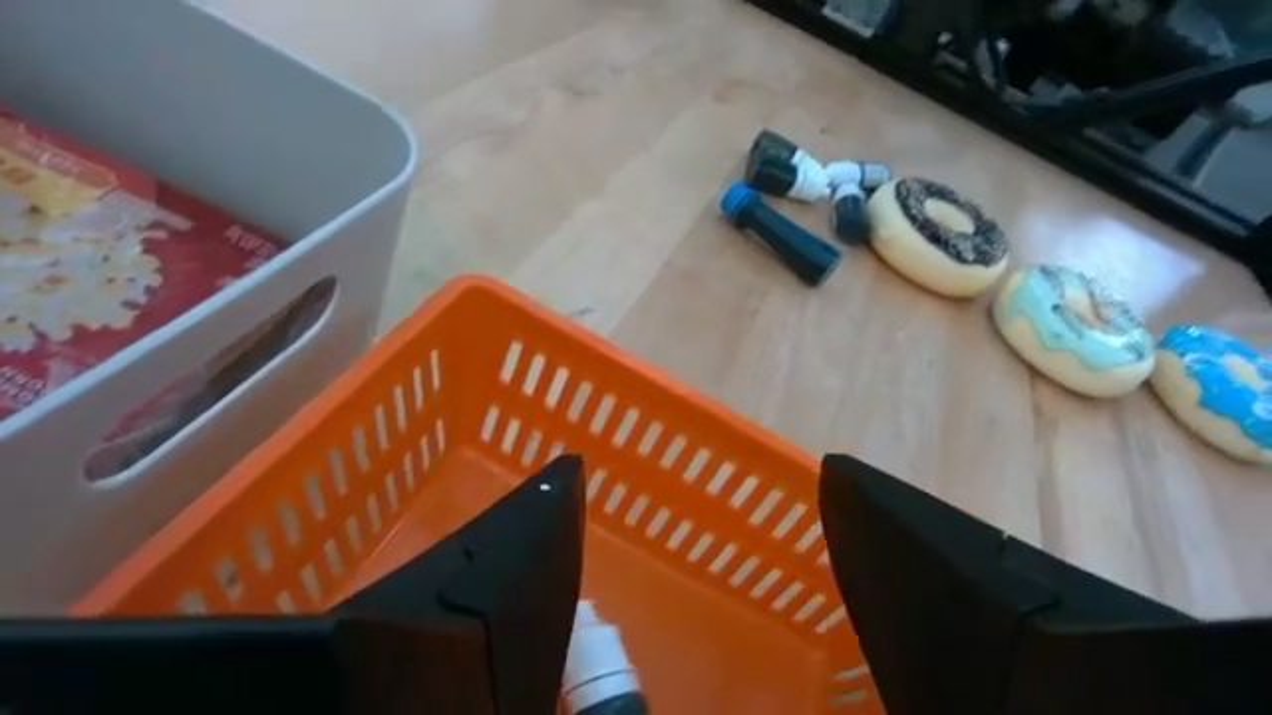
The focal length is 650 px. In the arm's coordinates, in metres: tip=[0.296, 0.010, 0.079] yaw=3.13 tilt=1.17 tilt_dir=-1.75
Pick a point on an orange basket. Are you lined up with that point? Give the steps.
Orange basket: at (491, 388)
Going straight down, the gripper lands at: (564, 658)
Gap right in the picture ≈ -0.035 m
Gap up in the picture ≈ 0.057 m
Picture right, in the arm's axes = (cos(yaw), sin(yaw)) = (cos(3.13), sin(3.13)) = (-1.000, 0.012)
Picture up, in the arm's axes = (-sin(yaw), cos(yaw)) = (-0.012, -1.000)
Move = gap right * picture right + gap up * picture up = -0.035 * (-1.000, 0.012) + 0.057 * (-0.012, -1.000) = (0.034, -0.057) m
Goal = tip + move = (0.296, 0.010) + (0.034, -0.057) = (0.330, -0.047) m
Length of the move = sqrt(0.034^2 + (-0.057)^2) = 0.066 m
Lined up (within 0.02 m)? 0.066 >= 0.02, so no
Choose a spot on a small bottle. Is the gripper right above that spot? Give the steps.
Small bottle: at (603, 686)
Going straight down, the gripper lands at: (564, 658)
Gap right in the picture ≈ 0.007 m
Gap up in the picture ≈ -0.010 m
Picture right, in the arm's axes = (cos(yaw), sin(yaw)) = (cos(3.13), sin(3.13)) = (-1.000, 0.012)
Picture up, in the arm's axes = (-sin(yaw), cos(yaw)) = (-0.012, -1.000)
Move = gap right * picture right + gap up * picture up = 0.007 * (-1.000, 0.012) + (-0.010) * (-0.012, -1.000) = (-0.007, 0.010) m
Goal = tip + move = (0.296, 0.010) + (-0.007, 0.010) = (0.289, 0.020) m
Length of the move = sqrt((-0.007)^2 + 0.010^2) = 0.012 m
Lined up (within 0.02 m)? 0.012 < 0.02, so yes
